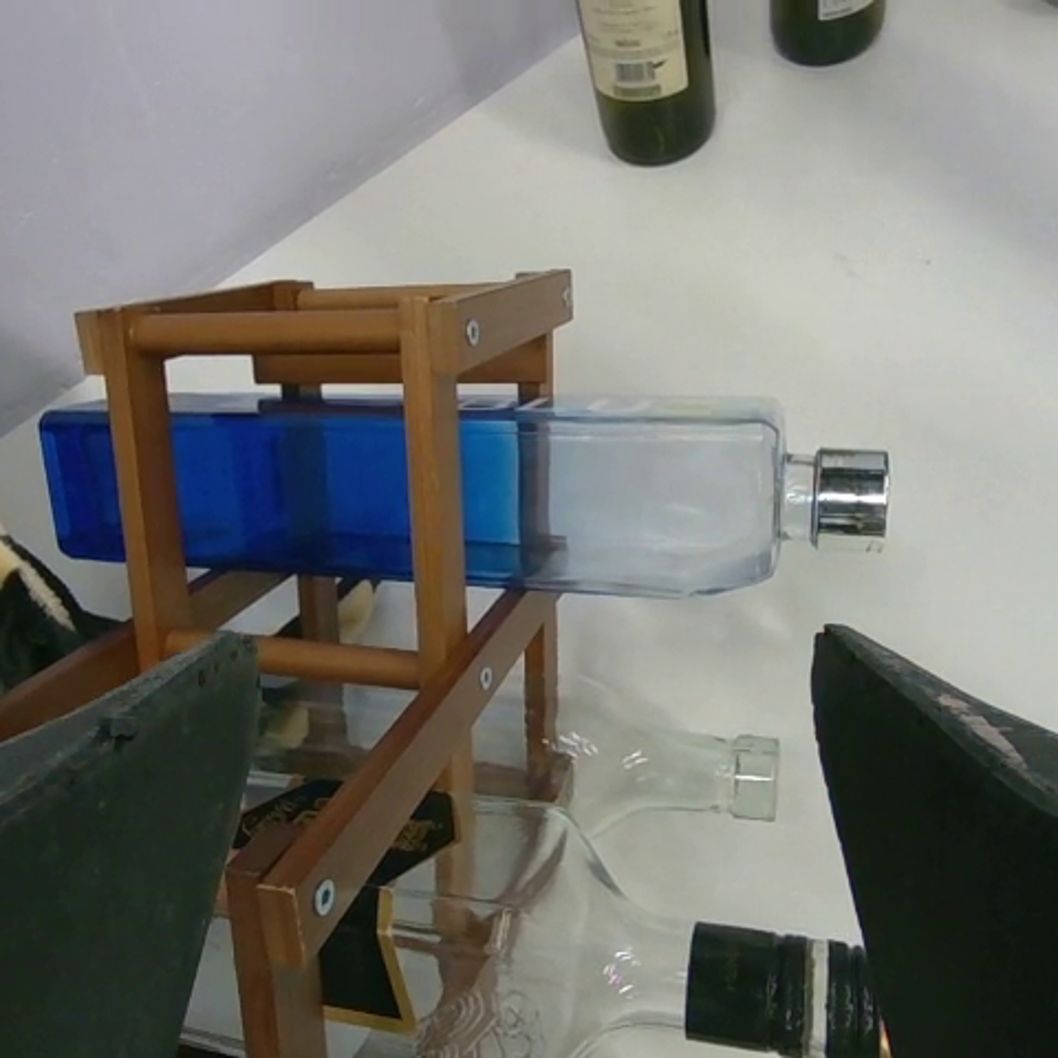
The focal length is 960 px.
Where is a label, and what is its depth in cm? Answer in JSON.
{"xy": [655, 82], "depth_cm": 56.0}
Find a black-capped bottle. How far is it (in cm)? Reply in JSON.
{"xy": [812, 42], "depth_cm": 61.3}
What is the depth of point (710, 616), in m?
0.455
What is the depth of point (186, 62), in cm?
57.3
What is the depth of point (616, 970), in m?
0.254
